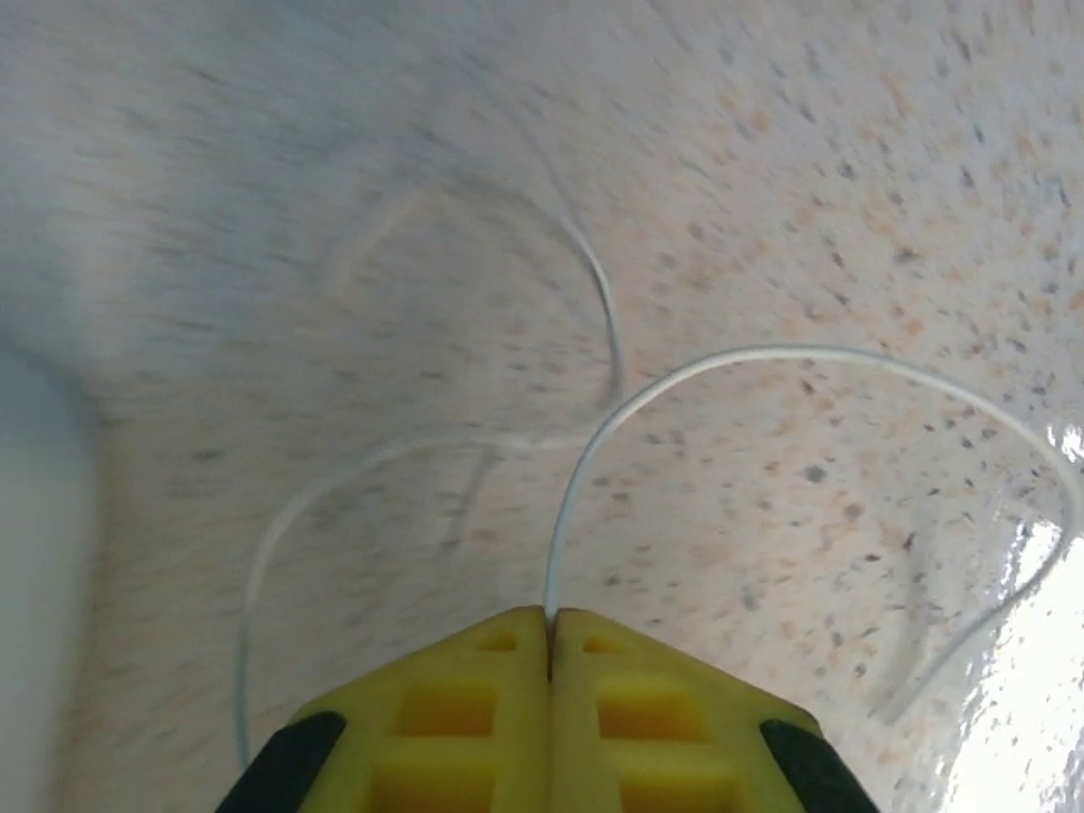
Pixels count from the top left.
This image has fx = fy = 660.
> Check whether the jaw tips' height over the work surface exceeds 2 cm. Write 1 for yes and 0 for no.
1
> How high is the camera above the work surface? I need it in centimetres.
approx. 14.4 cm
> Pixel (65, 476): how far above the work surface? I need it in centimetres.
approx. 1.8 cm
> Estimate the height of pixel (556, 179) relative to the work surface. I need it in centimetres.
approx. 0.0 cm
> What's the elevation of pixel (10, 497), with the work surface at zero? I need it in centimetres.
approx. 3.3 cm
